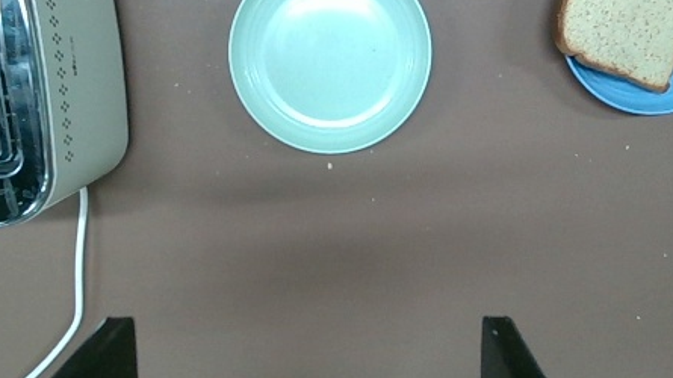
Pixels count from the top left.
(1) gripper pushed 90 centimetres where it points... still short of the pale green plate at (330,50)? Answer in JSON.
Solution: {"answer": false}
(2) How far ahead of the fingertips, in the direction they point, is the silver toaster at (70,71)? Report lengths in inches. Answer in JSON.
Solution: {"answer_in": 12.0}
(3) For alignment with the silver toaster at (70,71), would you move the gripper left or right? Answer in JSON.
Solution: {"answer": "left"}
